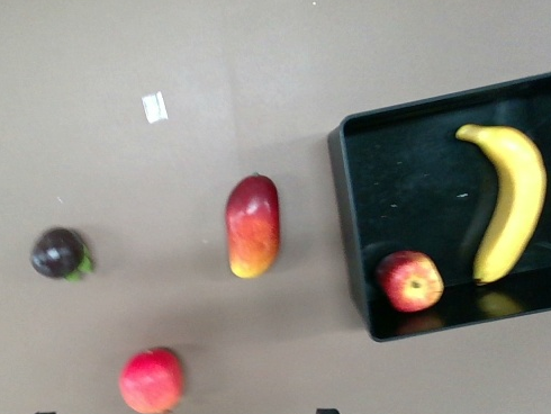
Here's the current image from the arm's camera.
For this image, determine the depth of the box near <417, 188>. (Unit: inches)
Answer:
Approx. 20.9 in
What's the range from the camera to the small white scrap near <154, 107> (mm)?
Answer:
Approx. 515 mm
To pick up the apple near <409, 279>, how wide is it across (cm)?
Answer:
Approx. 6.4 cm
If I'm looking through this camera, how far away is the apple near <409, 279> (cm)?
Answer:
Approx. 49.5 cm
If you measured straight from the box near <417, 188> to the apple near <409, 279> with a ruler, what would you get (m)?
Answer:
Approx. 0.118 m
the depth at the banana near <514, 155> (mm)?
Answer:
Approx. 485 mm
